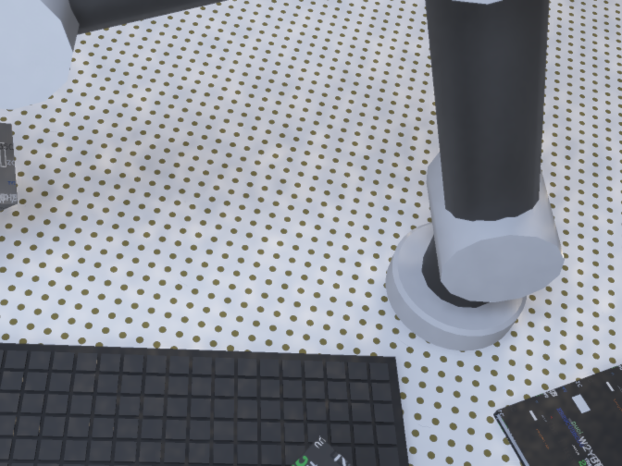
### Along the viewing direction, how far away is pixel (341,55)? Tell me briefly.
Roughly 962 mm.

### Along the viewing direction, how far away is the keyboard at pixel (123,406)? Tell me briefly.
Roughly 645 mm.

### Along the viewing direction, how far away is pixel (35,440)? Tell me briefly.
Roughly 617 mm.

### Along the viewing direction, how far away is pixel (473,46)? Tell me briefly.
Roughly 492 mm.

